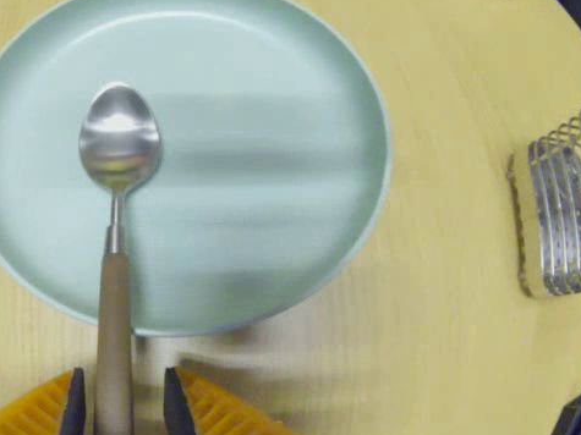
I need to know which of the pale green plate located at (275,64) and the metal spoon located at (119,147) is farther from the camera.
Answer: the pale green plate
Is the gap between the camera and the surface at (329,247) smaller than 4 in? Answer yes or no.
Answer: no
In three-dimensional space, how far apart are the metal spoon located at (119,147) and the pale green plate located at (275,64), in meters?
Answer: 0.099 m
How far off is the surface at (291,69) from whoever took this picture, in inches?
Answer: 7.8 in
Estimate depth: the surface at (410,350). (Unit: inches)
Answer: 7.0 in
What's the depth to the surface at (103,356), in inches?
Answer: 4.3 in
